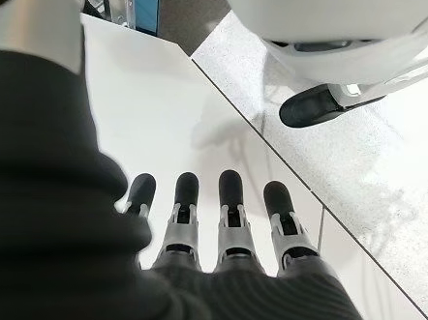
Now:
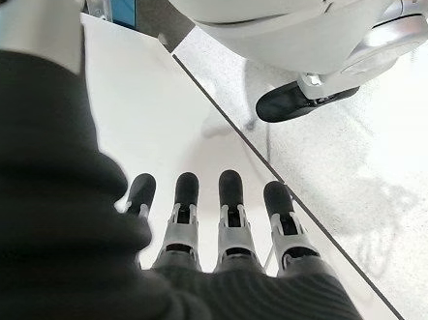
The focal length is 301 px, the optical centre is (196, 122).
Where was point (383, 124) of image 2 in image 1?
[415, 128]
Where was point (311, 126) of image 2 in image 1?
[338, 131]
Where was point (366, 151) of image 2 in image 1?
[397, 156]
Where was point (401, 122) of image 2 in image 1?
out of view
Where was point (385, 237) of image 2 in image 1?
[418, 245]
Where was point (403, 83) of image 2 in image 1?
out of view
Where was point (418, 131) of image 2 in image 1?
out of view
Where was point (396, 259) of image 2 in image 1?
out of view
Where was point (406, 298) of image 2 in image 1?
out of view
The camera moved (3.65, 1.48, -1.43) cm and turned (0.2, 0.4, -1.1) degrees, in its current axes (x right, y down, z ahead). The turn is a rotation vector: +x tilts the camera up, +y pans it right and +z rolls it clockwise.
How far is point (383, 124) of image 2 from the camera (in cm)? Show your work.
In image 1: (415, 128)
Lens distortion: too large to triangulate
Estimated depth ~ 52.9 cm
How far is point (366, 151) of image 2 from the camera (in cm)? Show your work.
In image 1: (397, 156)
Lens distortion: too large to triangulate
Estimated depth ~ 54.0 cm
